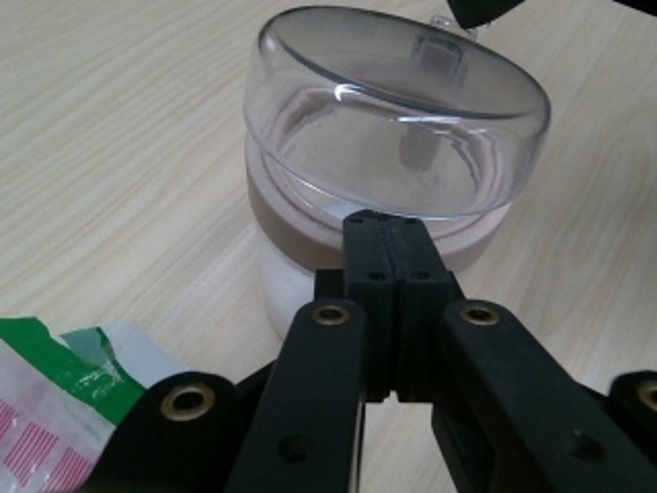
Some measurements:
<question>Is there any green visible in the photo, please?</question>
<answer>Yes, there is.</answer>
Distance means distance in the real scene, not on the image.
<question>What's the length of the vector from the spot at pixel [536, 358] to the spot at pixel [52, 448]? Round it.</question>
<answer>5 inches</answer>
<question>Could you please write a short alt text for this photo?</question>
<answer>A black robotic gripper is in front of a round container with a clear domed lid, with a plastic packet nearby.</answer>
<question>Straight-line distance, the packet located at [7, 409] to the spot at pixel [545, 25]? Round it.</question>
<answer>16 inches</answer>
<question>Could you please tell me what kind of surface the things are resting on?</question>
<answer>A light wood-grain surface</answer>
